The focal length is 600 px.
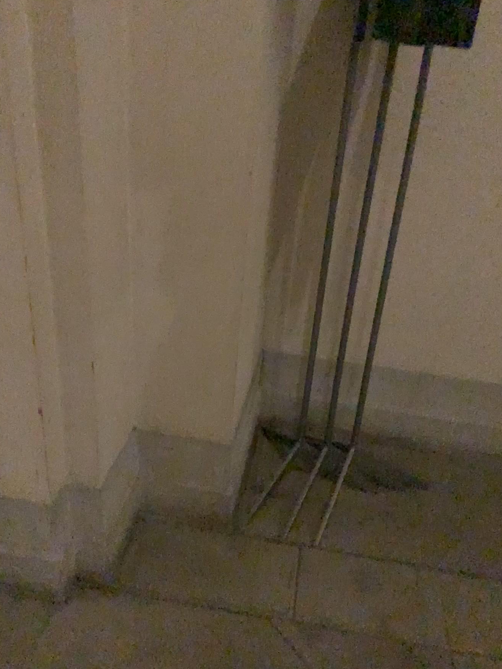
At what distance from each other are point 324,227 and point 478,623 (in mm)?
1279

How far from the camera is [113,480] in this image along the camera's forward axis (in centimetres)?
172

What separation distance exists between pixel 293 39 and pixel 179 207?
0.69 metres

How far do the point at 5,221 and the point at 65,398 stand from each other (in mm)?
432

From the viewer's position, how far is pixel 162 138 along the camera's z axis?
54.8 inches

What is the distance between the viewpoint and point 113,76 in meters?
1.28

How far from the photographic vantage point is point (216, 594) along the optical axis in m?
1.73

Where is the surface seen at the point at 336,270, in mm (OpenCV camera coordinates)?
(295, -223, 2091)

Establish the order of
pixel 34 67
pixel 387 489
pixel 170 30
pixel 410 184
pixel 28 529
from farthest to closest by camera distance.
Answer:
pixel 387 489 > pixel 410 184 > pixel 28 529 > pixel 170 30 > pixel 34 67

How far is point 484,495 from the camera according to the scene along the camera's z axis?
2.19m

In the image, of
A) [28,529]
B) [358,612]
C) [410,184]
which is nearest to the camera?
[28,529]

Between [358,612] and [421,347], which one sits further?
[421,347]

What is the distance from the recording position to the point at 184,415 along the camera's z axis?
1.75 meters

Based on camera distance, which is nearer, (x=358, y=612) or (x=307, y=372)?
(x=358, y=612)

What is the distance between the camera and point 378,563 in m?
1.87

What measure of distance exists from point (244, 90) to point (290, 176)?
2.21 ft

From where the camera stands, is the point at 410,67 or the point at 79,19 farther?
the point at 410,67

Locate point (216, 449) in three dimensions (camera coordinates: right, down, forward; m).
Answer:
(-0.10, 0.35, 1.82)

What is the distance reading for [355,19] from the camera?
1695mm

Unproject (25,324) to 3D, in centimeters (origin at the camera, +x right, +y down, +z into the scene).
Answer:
(-48, -2, 128)

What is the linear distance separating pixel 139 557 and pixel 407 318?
1.20 metres

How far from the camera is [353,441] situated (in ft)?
6.99

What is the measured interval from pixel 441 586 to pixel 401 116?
142 centimetres
